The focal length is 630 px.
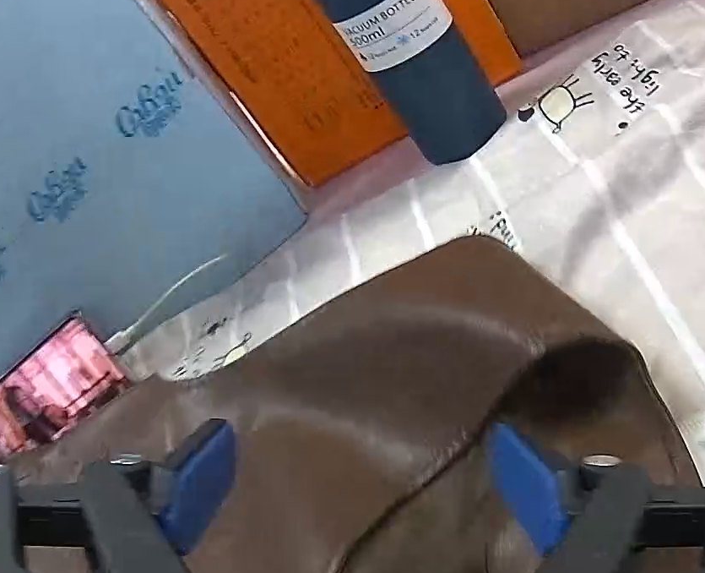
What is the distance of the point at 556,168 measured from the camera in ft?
1.07

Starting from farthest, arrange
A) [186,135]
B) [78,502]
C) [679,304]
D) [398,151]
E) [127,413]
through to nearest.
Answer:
[398,151] → [186,135] → [127,413] → [679,304] → [78,502]

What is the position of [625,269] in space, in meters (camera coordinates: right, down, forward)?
(0.112, -0.007, 0.242)

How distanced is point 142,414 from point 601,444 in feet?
0.87

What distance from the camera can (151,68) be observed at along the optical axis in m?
0.39

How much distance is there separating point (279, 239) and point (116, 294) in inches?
5.02

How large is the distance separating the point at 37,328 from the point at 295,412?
10.40 inches

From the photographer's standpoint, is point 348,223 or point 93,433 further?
point 348,223

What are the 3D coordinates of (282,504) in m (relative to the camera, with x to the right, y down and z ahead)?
(-0.029, 0.088, 0.243)

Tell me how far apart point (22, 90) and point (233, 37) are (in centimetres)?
16.0

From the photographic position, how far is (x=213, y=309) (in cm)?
44.1

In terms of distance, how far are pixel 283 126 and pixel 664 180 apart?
0.31 meters

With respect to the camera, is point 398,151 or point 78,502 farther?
point 398,151

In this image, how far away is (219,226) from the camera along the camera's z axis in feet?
1.45

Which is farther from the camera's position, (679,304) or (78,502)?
(679,304)

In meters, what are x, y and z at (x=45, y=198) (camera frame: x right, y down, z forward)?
(-0.214, -0.061, 0.398)

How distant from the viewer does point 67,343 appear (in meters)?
0.42

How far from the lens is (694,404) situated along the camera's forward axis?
0.603 ft

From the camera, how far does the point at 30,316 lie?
0.43 metres

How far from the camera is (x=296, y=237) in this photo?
450 millimetres

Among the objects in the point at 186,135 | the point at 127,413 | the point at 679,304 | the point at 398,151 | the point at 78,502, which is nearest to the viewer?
the point at 78,502

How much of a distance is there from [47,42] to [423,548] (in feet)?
1.22

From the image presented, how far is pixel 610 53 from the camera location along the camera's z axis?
355 millimetres
